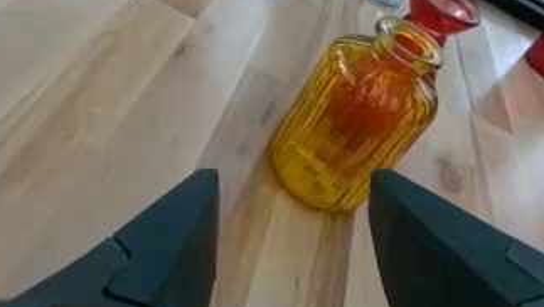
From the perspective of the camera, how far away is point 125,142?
261 millimetres

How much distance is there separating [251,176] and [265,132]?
1.50 inches

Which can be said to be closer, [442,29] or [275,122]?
[442,29]

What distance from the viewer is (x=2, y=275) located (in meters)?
0.194

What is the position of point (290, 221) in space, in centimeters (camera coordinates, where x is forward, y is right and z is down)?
(27.5, 0.9, 3.3)

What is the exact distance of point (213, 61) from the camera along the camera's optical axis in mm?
338

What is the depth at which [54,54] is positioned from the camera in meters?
0.280

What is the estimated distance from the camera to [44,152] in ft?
0.777

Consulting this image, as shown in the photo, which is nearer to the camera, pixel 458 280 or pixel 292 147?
pixel 458 280

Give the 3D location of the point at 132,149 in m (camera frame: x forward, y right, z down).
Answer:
(0.261, -0.067, -0.002)

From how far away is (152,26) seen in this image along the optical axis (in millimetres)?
336

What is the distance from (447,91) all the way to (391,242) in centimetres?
38.8

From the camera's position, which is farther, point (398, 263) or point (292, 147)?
point (292, 147)

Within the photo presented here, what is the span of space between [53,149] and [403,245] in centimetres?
19.2

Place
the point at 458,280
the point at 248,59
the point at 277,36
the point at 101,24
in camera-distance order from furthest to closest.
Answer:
the point at 277,36 > the point at 248,59 > the point at 101,24 > the point at 458,280

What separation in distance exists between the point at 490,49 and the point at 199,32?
1.166ft

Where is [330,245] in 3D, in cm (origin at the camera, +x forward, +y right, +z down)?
(27.7, 2.9, 4.5)

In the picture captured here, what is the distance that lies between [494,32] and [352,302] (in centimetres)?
46.4

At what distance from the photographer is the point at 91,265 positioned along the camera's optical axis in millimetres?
67

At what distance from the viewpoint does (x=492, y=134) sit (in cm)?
43.6

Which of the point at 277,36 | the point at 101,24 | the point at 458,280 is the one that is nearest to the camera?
the point at 458,280

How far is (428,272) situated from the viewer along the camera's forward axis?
8.2 centimetres

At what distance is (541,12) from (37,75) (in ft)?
2.107
